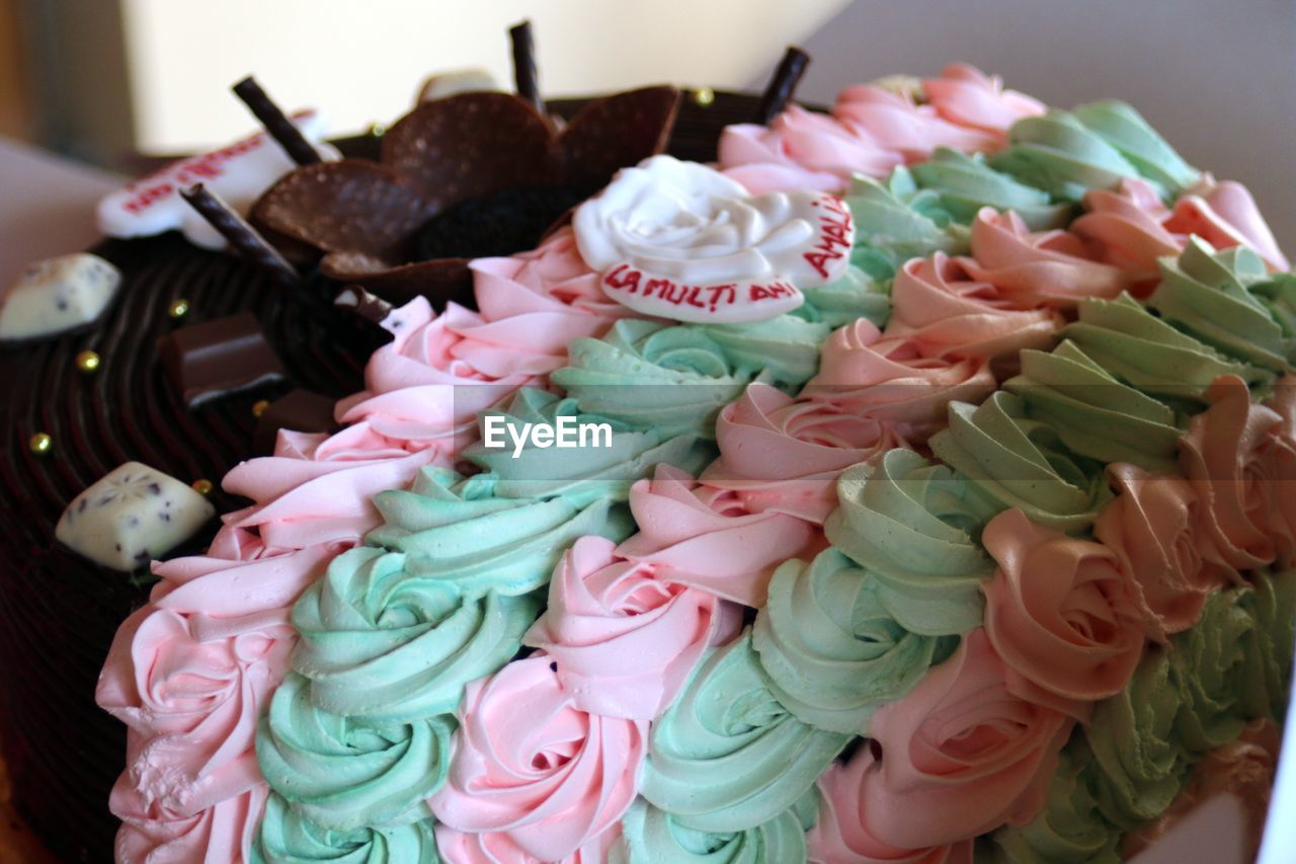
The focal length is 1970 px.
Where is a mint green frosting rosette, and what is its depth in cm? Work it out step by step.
Location: (487, 534)
Opposite edges: (374, 531), (628, 536)
Span in the image = √((628 − 374)² + (536 − 531)²) = 254 px
Actual span ≈ 4.5 cm
Depth = focal length × actual span ÷ span in the image = 1970 × 4.5 ÷ 254 = 34.9 cm
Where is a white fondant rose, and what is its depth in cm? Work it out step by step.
Location: (711, 244)
Opposite edges: (575, 234), (847, 254)
Span in the image = √((847 − 575)² + (254 − 234)²) = 273 px
Actual span ≈ 5.6 cm
Depth = focal length × actual span ÷ span in the image = 1970 × 5.6 ÷ 273 = 40.4 cm
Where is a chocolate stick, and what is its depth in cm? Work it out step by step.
Location: (239, 232)
Opposite edges: (188, 188), (297, 281)
Span in the image = √((297 − 188)² + (281 − 188)²) = 143 px
Actual span ≈ 2.9 cm
Depth = focal length × actual span ÷ span in the image = 1970 × 2.9 ÷ 143 = 40.0 cm
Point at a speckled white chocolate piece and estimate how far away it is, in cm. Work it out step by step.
Location: (133, 518)
Opposite edges: (55, 534), (208, 501)
Span in the image = √((208 − 55)² + (534 − 501)²) = 157 px
Actual span ≈ 3.0 cm
Depth = focal length × actual span ÷ span in the image = 1970 × 3.0 ÷ 157 = 37.6 cm
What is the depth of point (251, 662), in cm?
34.2
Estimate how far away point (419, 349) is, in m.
0.389
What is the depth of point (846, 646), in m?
0.336
